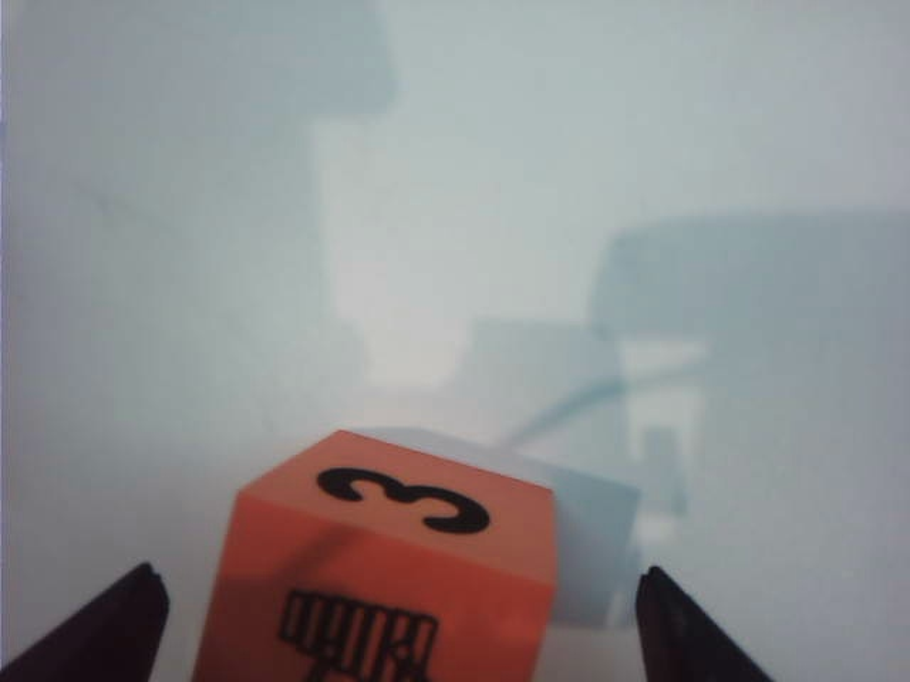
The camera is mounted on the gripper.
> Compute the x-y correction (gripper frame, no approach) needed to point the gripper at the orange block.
Go 0.2 centimetres left and 0.3 centimetres up.
